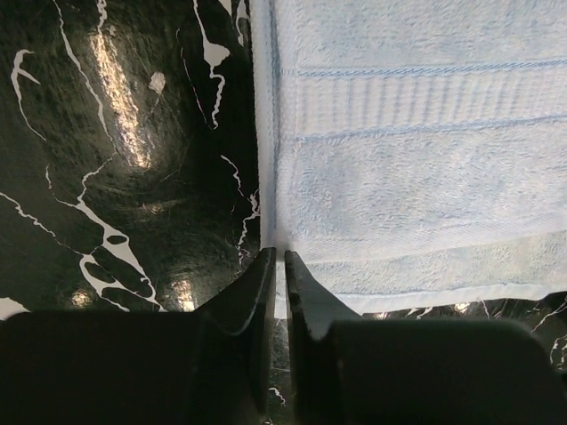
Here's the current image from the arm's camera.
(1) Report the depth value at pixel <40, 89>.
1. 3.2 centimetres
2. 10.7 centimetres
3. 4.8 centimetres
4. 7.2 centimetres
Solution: 2. 10.7 centimetres
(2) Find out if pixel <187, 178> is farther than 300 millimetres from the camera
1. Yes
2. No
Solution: 2. No
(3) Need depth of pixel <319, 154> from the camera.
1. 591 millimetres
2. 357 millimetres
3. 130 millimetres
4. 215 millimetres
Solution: 3. 130 millimetres
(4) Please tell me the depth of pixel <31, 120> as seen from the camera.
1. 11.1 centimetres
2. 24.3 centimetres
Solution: 1. 11.1 centimetres
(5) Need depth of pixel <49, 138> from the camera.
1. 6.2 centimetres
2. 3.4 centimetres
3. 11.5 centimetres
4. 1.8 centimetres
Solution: 3. 11.5 centimetres
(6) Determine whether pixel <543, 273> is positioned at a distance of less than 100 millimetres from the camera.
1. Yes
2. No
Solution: 2. No
